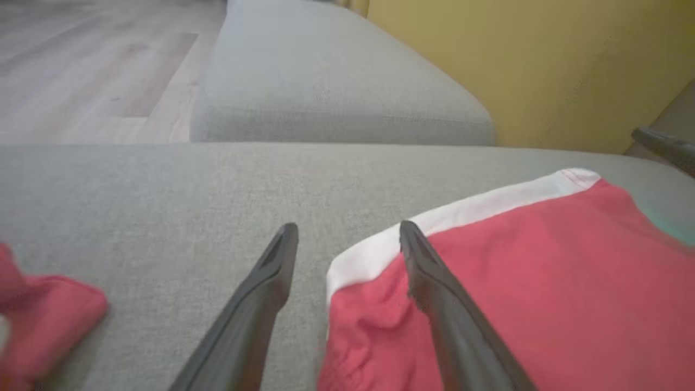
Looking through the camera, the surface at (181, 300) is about 4.8 inches away.
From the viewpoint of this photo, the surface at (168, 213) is 6.3 inches away.
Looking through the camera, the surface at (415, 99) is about 18.3 inches away.
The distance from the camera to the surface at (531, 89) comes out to 19.5 inches.
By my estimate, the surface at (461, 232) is 6.4 inches from the camera.
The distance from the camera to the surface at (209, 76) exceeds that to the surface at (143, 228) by 10.8 inches.
